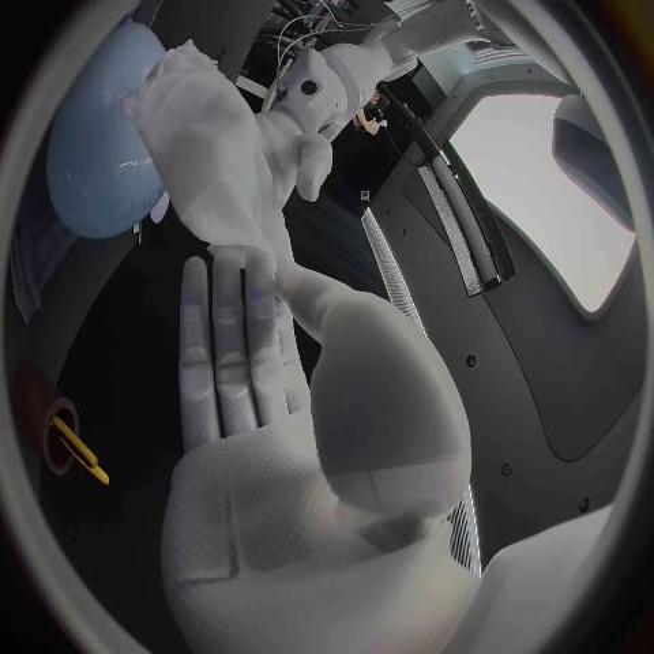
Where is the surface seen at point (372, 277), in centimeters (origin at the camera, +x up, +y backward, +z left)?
(40.3, -179.9, -52.0)

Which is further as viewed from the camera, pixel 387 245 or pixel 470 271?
pixel 387 245

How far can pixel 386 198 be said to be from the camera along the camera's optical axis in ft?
7.494

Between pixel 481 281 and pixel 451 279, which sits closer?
pixel 481 281

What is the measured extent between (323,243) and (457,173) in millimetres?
1238

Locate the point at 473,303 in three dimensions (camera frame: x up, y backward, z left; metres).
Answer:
(0.144, -1.124, -1.175)

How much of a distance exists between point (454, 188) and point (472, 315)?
1.100m

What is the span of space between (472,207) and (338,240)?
1465 mm

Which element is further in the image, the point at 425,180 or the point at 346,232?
the point at 346,232

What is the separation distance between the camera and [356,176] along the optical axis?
234.0cm

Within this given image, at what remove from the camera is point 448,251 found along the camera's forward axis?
1.371 metres

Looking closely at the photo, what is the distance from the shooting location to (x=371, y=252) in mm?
2176

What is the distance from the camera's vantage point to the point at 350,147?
82.39 inches

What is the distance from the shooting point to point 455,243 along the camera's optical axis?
0.397 metres

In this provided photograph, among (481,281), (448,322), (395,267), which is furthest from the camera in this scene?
(395,267)

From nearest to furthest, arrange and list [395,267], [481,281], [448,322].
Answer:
[481,281] < [448,322] < [395,267]

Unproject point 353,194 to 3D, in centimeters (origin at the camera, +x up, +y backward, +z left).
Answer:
(161.5, -248.0, -48.2)

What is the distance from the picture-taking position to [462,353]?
114.3 centimetres

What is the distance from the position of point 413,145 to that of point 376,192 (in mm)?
868

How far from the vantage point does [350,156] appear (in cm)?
216.1

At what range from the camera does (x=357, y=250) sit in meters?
1.923

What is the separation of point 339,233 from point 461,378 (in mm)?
1582

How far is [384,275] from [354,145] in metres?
1.622
